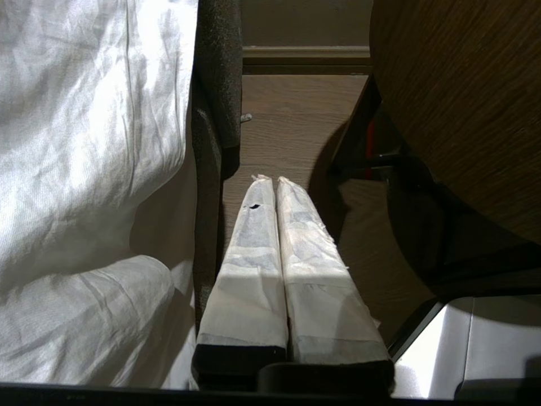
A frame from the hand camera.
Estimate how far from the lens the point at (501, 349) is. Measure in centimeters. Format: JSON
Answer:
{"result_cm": 42.8}
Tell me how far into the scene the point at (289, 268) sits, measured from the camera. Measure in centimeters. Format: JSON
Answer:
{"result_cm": 9.3}
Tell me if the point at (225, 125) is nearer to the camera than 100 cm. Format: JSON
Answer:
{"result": true}
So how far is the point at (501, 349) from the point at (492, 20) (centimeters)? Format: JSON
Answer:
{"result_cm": 37.8}
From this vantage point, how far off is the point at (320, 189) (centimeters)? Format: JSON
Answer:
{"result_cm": 73.8}
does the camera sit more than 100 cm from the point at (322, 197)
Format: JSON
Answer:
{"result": false}
